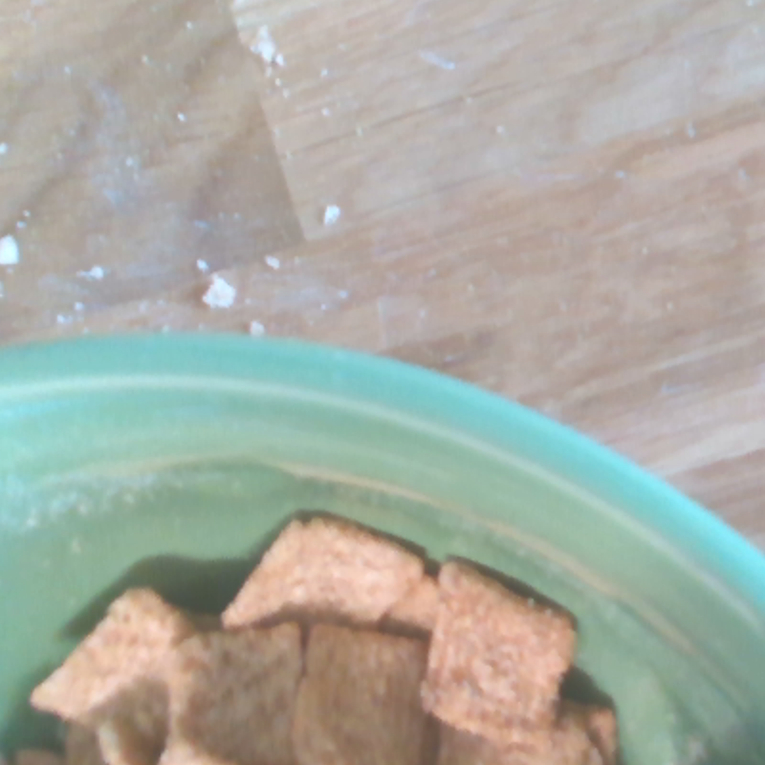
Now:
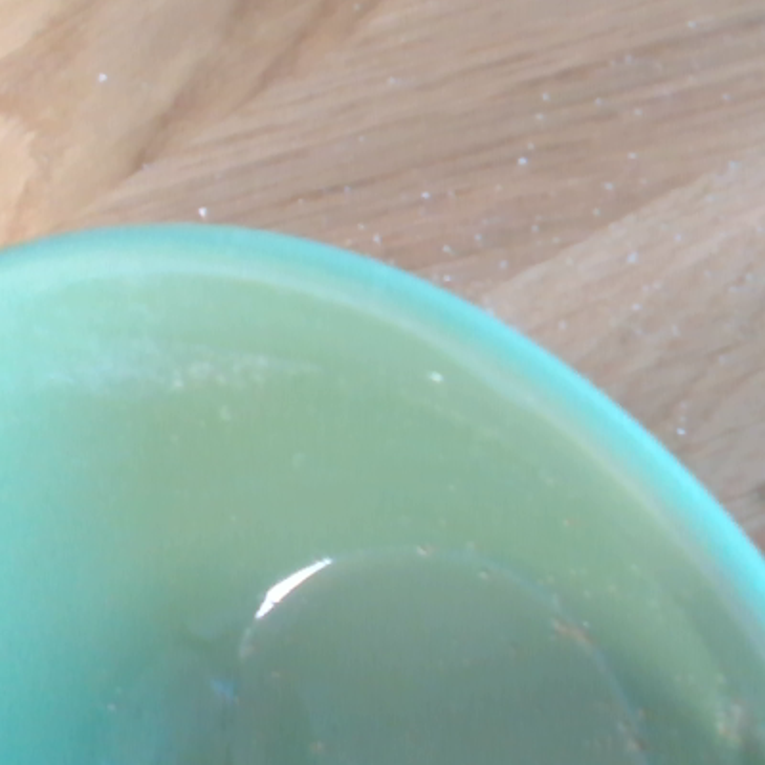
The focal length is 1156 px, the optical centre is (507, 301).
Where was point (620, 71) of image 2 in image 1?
out of view
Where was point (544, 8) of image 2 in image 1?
out of view
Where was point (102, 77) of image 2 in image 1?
out of view
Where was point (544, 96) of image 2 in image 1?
out of view
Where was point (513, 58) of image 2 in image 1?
out of view
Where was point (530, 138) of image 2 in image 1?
out of view
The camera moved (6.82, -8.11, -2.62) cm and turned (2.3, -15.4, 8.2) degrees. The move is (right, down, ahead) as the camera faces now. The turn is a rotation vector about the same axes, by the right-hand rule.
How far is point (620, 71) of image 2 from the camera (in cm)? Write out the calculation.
Match in image 1: out of view, so can't triangulate
Depth ≈ 18.0 cm
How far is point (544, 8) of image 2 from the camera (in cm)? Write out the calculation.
Match in image 1: out of view, so can't triangulate
Depth ≈ 18.4 cm
